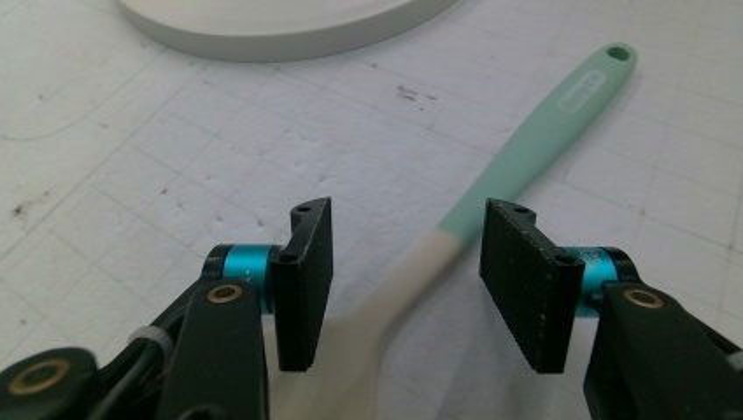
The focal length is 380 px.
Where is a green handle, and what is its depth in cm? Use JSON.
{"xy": [556, 125], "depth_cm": 12.5}
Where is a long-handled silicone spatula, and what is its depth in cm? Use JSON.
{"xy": [328, 392], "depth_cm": 9.8}
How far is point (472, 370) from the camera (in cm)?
9.8
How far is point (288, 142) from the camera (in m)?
0.139
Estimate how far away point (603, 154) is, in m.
0.125
